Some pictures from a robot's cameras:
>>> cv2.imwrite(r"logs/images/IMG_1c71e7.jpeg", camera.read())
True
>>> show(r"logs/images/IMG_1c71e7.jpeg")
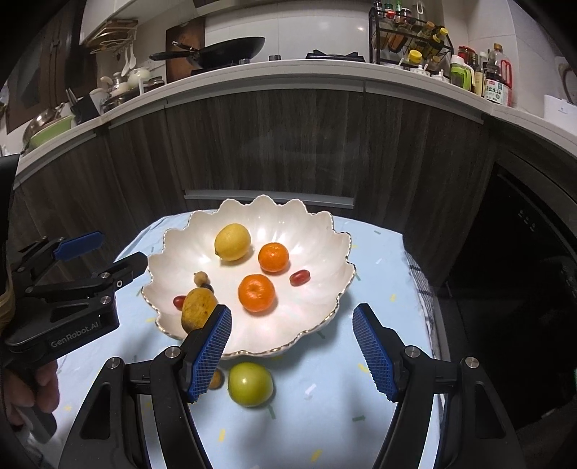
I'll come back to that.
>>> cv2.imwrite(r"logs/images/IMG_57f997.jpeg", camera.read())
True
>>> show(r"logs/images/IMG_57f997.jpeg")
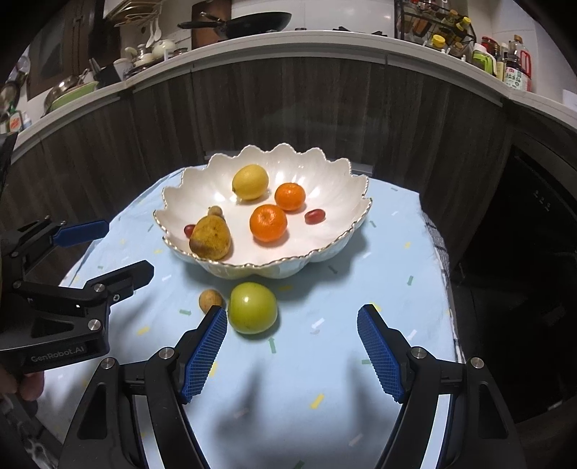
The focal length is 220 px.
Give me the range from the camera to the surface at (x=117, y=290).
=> 9.9 cm.
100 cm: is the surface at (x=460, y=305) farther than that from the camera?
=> No.
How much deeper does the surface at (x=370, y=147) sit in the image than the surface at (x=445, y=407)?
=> 42.6 cm.
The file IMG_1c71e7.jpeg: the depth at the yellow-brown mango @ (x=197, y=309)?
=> 23.1 cm.
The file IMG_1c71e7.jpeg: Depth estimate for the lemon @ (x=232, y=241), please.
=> 32.1 cm.
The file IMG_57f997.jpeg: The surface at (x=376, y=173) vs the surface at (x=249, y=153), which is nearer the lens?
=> The surface at (x=249, y=153).
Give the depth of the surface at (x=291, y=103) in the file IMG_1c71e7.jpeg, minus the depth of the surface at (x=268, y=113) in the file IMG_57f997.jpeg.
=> -8.7 cm.
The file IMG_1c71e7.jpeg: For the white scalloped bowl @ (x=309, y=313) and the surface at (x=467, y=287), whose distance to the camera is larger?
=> The surface at (x=467, y=287).
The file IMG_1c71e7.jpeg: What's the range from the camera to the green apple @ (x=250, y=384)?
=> 17.4 cm.
